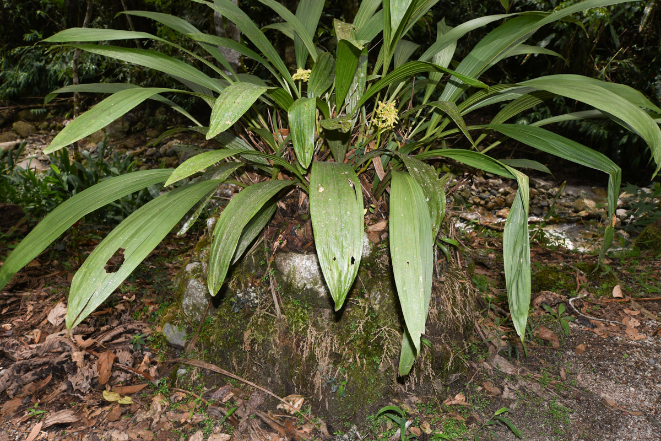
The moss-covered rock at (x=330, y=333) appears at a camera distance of 1.33 metres.
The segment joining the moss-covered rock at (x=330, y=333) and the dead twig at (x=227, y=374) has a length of 0.31 metres.
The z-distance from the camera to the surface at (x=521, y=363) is 1.46 metres.
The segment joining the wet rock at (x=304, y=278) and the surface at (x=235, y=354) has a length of 0.29 metres.
